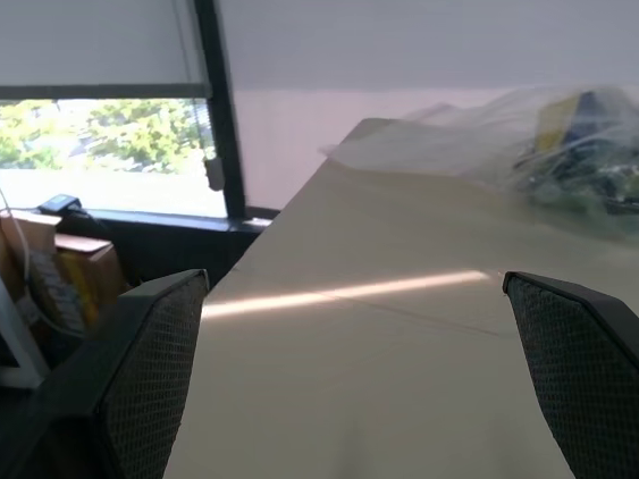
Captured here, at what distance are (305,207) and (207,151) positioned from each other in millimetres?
594

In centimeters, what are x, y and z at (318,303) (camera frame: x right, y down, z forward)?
(-0.1, 5.1, 35.3)

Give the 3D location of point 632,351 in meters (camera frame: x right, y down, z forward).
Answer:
(0.046, 0.016, 0.064)

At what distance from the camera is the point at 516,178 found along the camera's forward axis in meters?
0.459

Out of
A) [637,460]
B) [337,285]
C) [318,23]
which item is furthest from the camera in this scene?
[318,23]

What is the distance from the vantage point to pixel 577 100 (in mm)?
504

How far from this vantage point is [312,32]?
0.805 meters

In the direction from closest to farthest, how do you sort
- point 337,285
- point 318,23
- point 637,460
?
point 637,460 < point 337,285 < point 318,23

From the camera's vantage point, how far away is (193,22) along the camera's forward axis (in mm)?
831

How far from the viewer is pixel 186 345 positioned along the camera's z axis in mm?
88

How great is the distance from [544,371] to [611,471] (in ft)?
0.074

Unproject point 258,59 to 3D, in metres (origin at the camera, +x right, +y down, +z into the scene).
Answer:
(-0.118, -0.347, 0.870)

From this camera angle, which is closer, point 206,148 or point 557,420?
point 557,420

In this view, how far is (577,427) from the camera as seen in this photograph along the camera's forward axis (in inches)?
2.92

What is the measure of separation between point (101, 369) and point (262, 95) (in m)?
0.903

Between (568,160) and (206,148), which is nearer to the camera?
(568,160)

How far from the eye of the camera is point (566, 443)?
77mm

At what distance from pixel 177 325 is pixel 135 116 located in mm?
1059

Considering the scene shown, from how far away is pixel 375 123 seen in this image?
2.333 feet

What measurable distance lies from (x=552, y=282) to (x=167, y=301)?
0.075m

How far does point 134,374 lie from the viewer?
64 mm

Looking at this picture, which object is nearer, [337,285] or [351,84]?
[337,285]

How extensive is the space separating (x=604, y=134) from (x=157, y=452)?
0.500m
